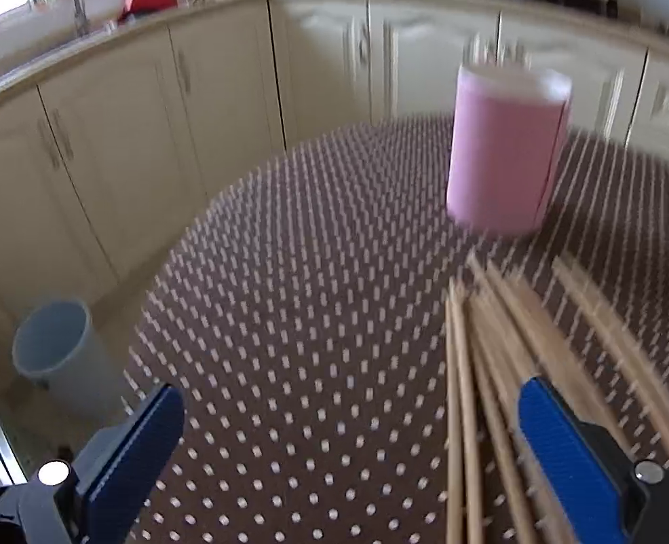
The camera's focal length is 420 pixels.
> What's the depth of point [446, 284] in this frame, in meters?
It's 0.259 meters away.
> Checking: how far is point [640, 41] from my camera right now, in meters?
That's 0.719 meters.
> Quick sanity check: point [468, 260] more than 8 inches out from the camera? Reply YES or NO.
YES
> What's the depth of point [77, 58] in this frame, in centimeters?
About 80.4 centimeters.
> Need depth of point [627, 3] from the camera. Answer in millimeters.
994 millimeters or so.
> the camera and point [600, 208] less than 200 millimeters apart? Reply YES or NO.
NO
